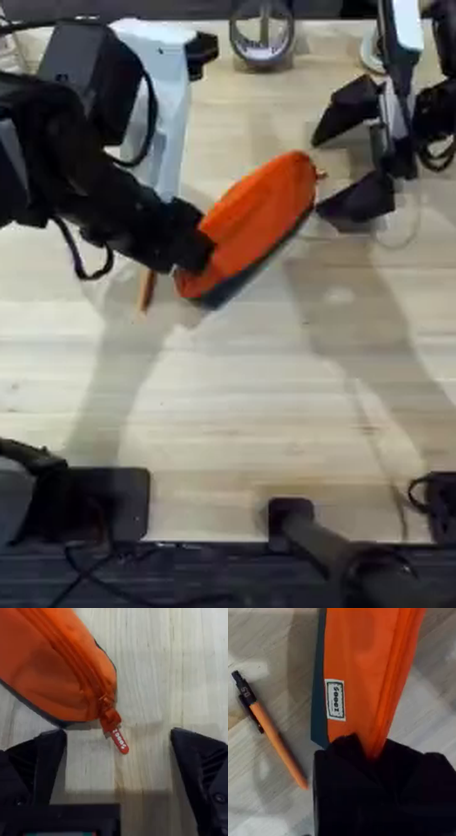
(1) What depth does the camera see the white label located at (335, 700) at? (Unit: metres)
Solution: 0.208
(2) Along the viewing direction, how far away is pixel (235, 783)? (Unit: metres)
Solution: 0.228
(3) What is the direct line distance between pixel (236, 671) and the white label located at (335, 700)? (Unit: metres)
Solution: 0.094
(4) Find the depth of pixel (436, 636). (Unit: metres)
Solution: 0.283
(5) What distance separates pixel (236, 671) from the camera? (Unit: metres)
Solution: 0.201
